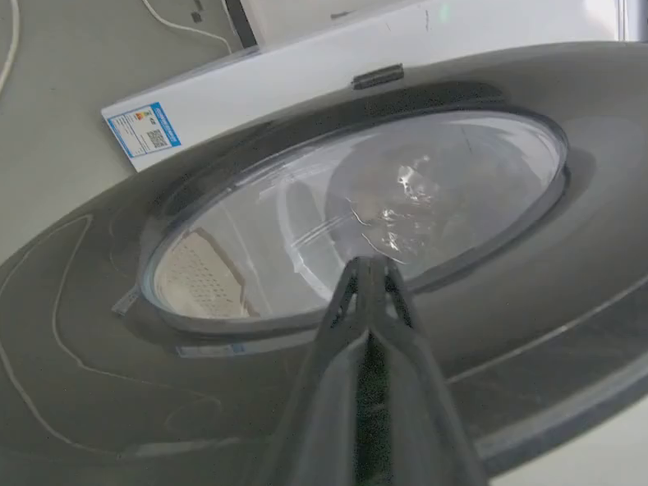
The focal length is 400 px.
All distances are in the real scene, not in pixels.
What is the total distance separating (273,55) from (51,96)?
32.8 centimetres

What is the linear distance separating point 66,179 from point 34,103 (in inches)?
4.33

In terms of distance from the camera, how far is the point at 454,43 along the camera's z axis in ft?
1.658

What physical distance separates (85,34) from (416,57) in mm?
527

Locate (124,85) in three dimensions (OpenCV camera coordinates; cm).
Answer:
(-33.7, -26.8, 72.2)

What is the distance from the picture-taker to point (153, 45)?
78.3 centimetres

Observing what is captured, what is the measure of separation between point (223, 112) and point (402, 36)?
0.277 meters

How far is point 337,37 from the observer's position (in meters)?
0.540

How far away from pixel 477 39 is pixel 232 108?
0.354 metres

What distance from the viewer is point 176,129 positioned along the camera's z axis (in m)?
0.646

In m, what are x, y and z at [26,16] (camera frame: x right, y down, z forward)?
(-0.416, -0.319, 0.595)

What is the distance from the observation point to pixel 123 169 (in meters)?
0.700

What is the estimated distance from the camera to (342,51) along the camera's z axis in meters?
0.546

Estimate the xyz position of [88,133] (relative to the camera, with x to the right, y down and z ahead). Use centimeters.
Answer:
(-36.0, -16.9, 65.8)

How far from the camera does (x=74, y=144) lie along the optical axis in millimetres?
637

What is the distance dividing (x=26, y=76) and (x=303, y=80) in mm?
380

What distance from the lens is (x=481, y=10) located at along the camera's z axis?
19.02 inches

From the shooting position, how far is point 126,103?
663 mm
